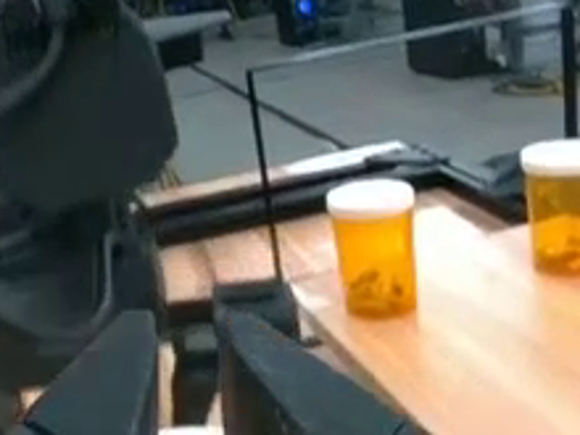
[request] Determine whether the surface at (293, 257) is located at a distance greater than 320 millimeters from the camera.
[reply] Yes
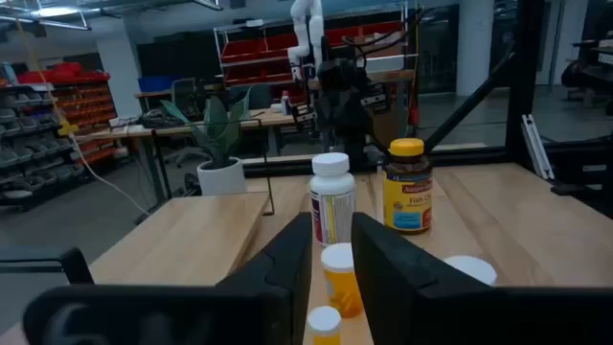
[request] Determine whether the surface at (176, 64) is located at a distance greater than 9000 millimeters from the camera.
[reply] No
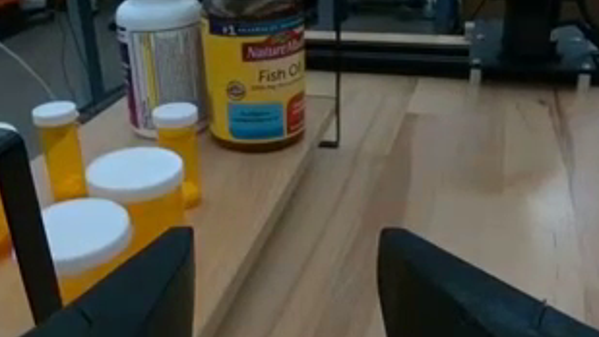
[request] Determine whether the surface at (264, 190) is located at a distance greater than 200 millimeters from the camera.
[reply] Yes
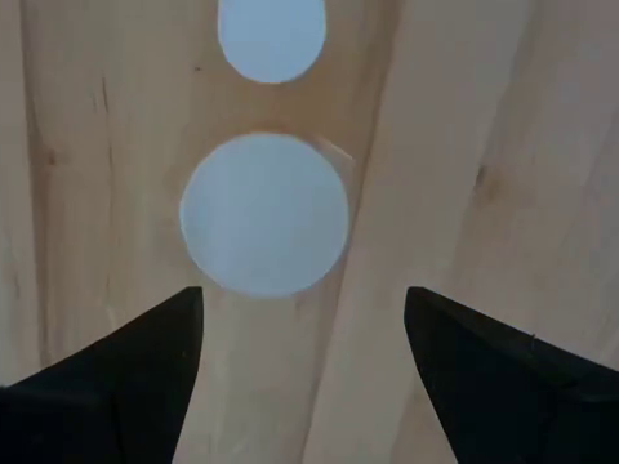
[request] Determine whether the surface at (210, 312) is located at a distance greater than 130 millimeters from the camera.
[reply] Yes
